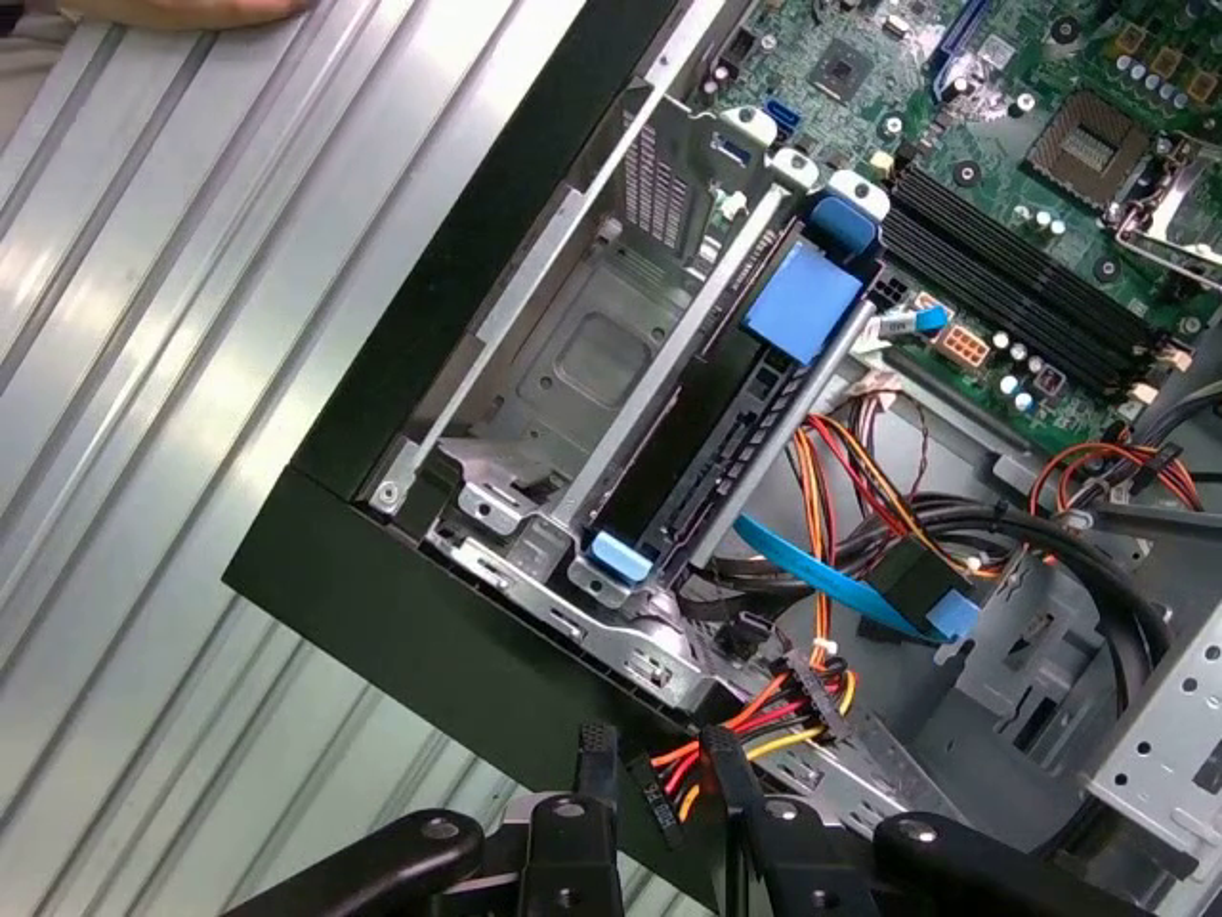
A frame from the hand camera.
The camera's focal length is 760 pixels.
Compared to 4 inches, is the chip located at [1093, 144] wider?
a. No
b. Yes
a.
How far into the scene is the chip located at [1093, 144], counting from the camera?
a. 9 inches
b. 13 inches
b.
